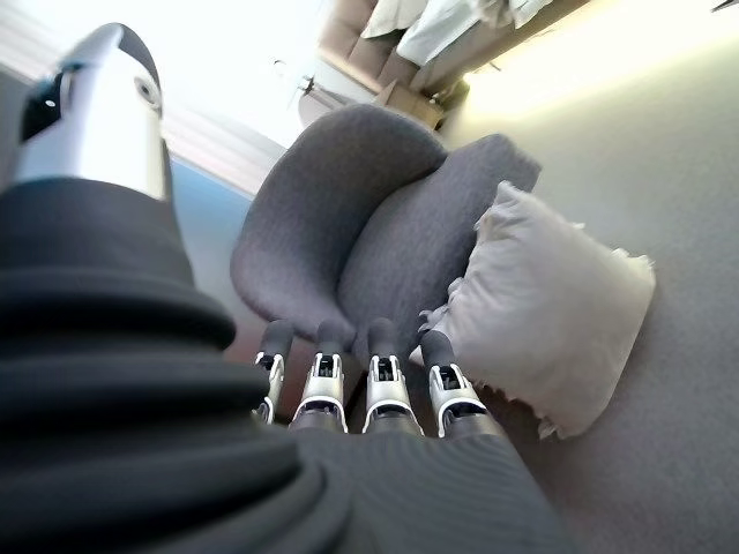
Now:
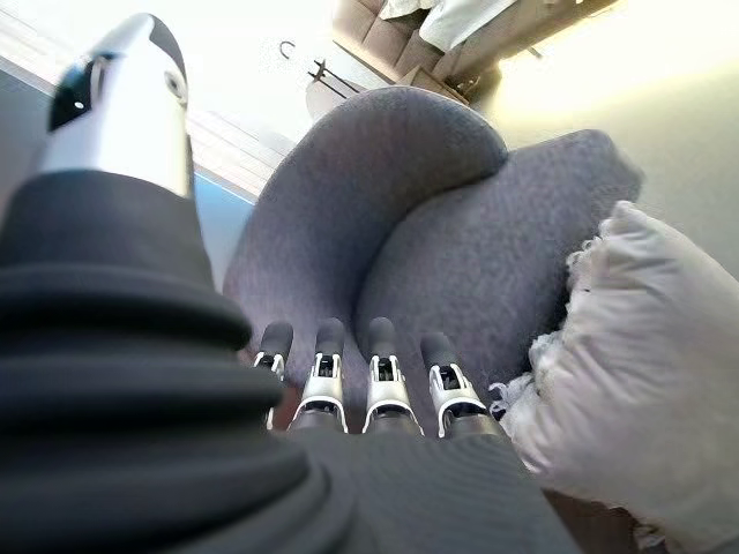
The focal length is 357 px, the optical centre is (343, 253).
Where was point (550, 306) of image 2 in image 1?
[463, 258]
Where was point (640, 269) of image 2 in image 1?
[510, 225]
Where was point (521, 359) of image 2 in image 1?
[443, 295]
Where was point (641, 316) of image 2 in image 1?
[508, 255]
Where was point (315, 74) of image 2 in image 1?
[305, 88]
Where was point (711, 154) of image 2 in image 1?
[607, 148]
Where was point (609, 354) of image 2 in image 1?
[490, 282]
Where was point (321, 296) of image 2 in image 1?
[310, 272]
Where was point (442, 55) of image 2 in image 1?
[418, 69]
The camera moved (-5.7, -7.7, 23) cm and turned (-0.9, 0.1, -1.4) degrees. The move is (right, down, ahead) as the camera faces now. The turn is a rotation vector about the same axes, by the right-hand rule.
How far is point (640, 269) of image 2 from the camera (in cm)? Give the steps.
Match in image 1: (510, 225)
Lens distortion: too large to triangulate
Estimated depth ~ 46.8 cm
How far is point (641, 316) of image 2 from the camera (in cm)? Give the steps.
Match in image 1: (508, 255)
Lens distortion: too large to triangulate
Estimated depth ~ 45.6 cm
